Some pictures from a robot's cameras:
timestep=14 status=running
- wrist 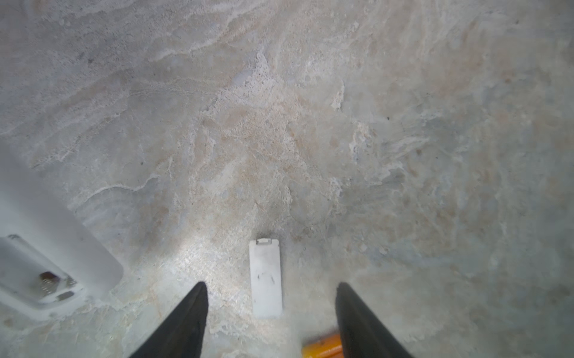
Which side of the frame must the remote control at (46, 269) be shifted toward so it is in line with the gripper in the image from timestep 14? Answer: Right.
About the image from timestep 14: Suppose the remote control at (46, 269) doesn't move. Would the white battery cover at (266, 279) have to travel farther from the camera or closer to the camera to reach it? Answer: Closer.
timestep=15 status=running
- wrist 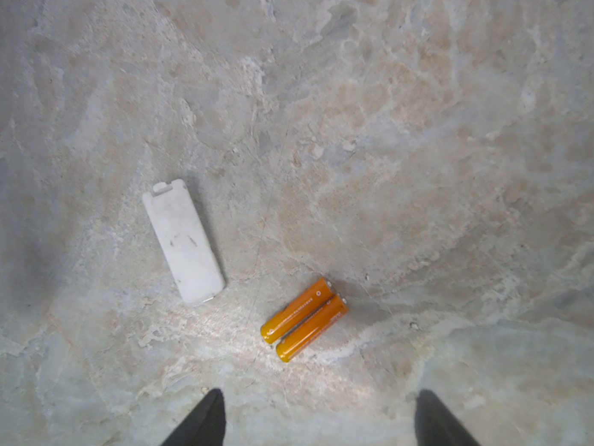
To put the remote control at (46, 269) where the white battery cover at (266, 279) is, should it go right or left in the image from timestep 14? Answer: Right.
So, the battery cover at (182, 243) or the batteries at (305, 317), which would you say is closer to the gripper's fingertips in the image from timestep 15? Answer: The batteries.
